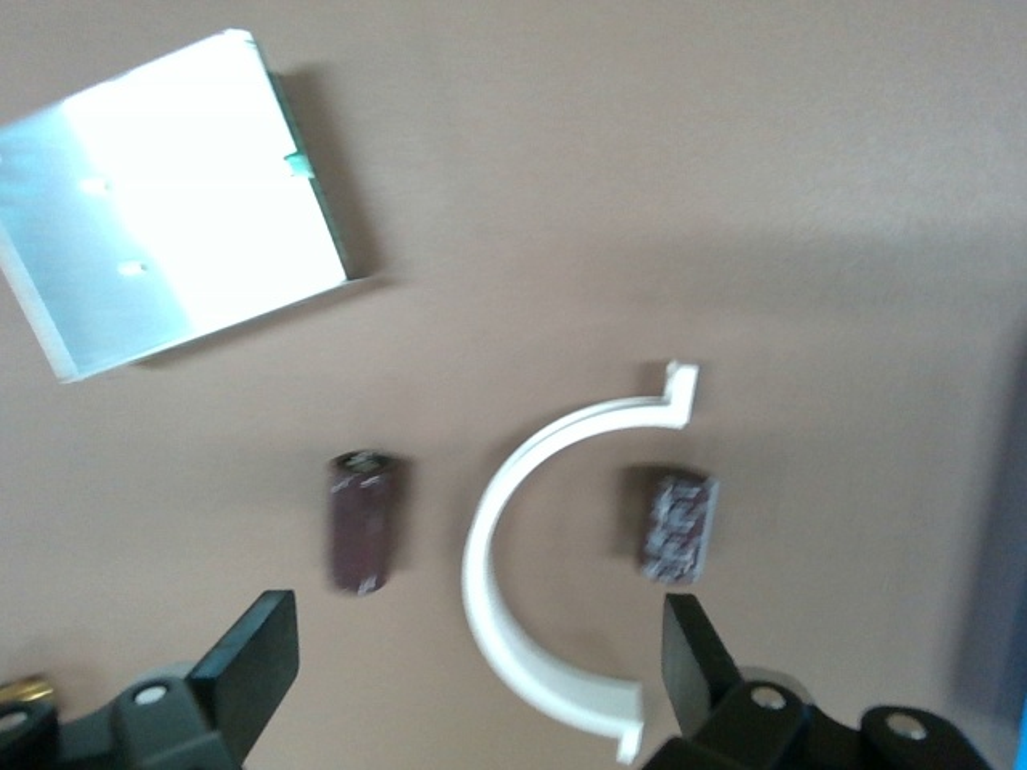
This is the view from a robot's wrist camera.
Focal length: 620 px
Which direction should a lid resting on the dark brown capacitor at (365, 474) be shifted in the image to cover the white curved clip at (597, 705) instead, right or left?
Right
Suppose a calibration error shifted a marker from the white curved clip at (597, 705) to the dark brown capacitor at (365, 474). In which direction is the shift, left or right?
Left
